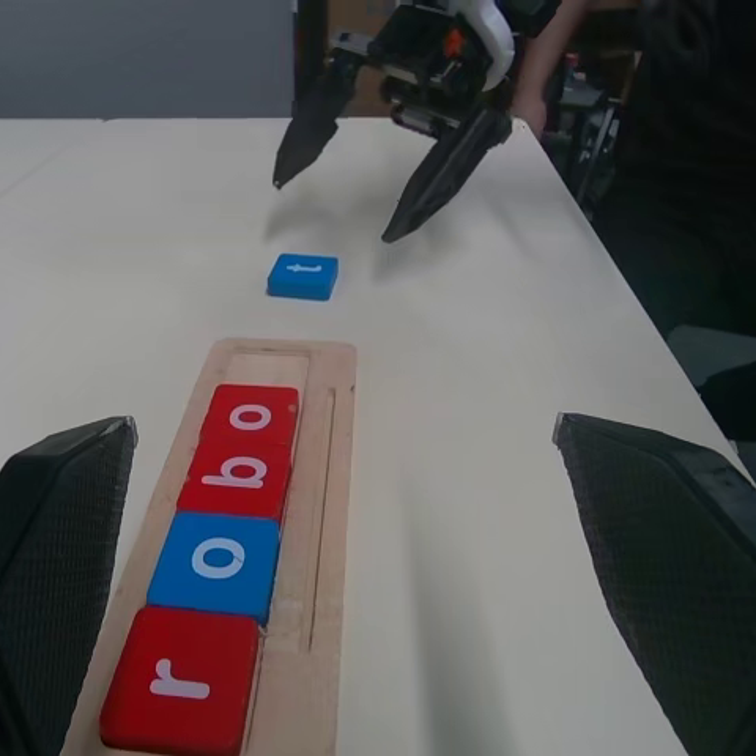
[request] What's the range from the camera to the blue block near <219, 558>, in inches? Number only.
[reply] 6.0
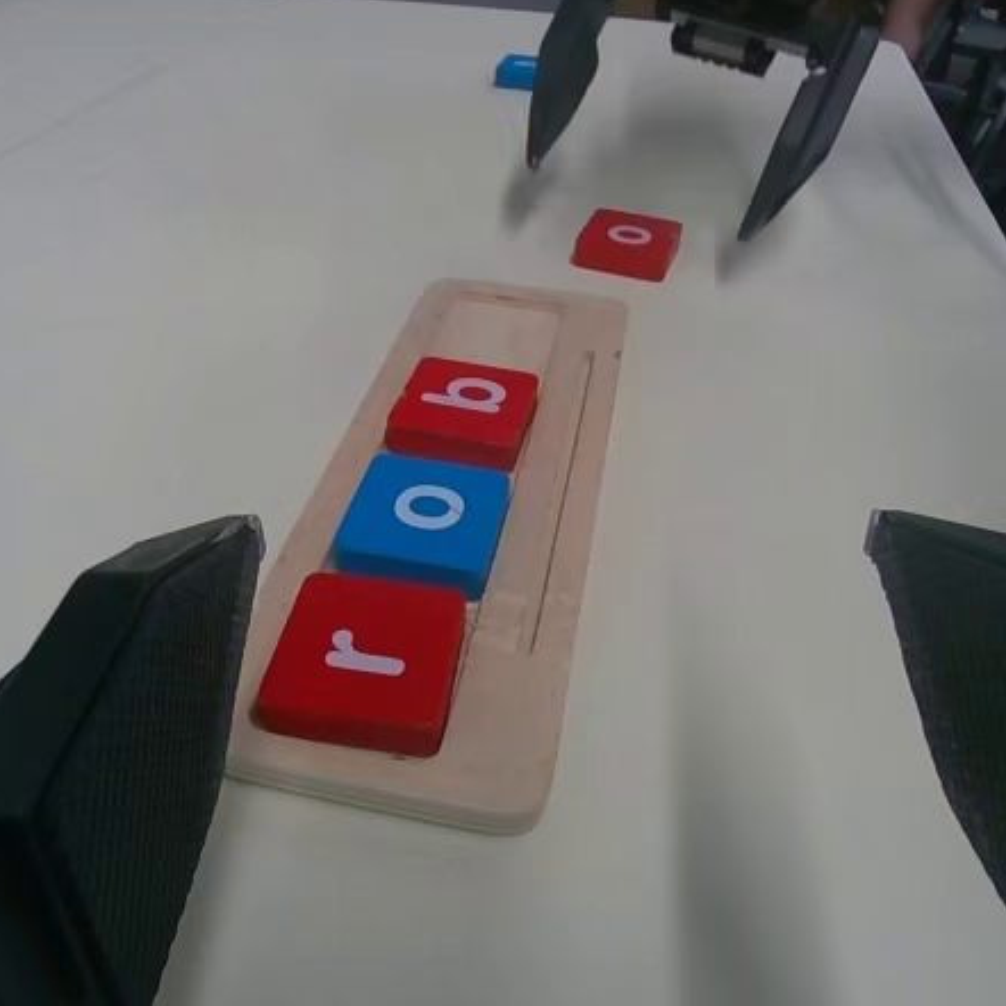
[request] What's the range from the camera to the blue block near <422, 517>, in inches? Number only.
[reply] 7.2
